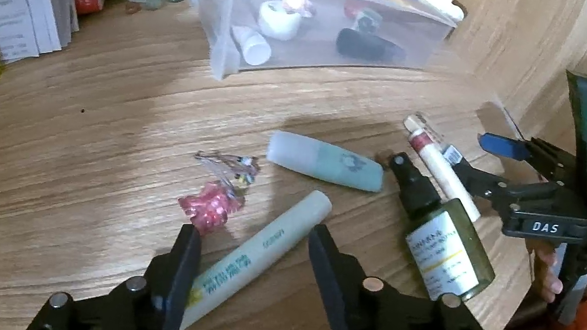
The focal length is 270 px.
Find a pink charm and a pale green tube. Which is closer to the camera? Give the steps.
Pink charm: pixel (211, 208), depth ≈ 13.8 cm
Pale green tube: pixel (255, 261), depth ≈ 11.3 cm
Depths: 11.3 < 13.8
Closer to the camera: pale green tube
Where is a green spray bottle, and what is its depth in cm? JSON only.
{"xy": [440, 240], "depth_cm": 10.8}
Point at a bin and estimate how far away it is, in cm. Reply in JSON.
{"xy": [317, 22], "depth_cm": 18.0}
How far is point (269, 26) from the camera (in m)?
0.17
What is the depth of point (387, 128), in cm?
19.7
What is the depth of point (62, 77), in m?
0.18
